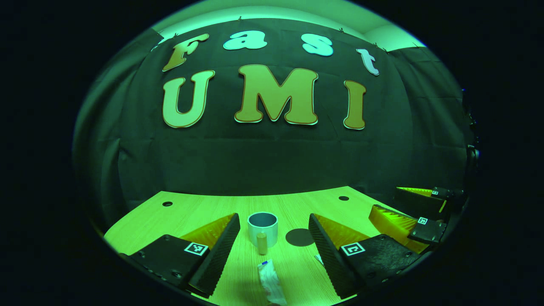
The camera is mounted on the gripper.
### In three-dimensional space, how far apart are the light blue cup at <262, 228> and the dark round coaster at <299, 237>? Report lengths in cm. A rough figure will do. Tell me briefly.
roughly 16 cm

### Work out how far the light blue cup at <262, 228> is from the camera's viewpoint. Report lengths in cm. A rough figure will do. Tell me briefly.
Approximately 28 cm.

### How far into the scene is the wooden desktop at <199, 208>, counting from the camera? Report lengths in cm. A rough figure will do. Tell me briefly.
That's 47 cm.

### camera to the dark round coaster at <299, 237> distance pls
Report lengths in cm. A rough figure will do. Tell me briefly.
The camera is 34 cm from the dark round coaster at <299, 237>.

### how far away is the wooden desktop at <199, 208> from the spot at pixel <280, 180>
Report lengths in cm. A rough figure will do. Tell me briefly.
Somewhere around 39 cm.

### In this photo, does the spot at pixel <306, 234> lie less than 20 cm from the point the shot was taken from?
no

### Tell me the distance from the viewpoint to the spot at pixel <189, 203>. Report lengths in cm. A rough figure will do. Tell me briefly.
I'd say 50 cm.

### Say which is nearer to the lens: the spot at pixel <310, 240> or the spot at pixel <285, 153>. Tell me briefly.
The closer one is the spot at pixel <310, 240>.

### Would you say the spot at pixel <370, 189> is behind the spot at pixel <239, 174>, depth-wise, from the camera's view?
yes

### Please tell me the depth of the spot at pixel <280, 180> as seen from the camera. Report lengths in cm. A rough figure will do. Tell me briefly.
It's roughly 62 cm from the lens.

